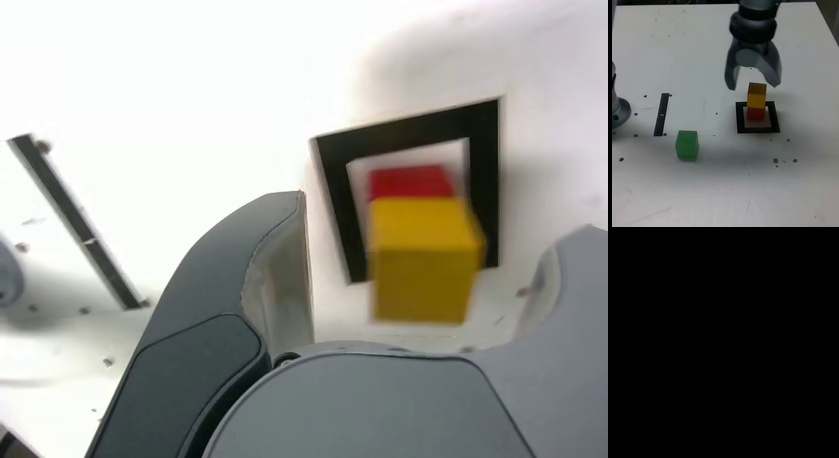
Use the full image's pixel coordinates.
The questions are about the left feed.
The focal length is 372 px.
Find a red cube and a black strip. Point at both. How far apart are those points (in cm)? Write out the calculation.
Red cube: at (409, 182), depth ≈ 19.0 cm
Black strip: at (76, 222), depth ≈ 26.3 cm
Difference in the image plane ≈ 21.7 cm
Depth difference = 26.3 - 19.0 = 7.3 cm
Total distance = sqrt(difference in the image plane^2 + depth difference^2) = sqrt(21.7^2 + 7.3^2) = 22.9 cm
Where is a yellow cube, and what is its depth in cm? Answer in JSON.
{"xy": [422, 258], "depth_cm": 14.5}
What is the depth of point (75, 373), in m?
0.373
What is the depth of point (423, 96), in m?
0.185
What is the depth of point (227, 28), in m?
0.182
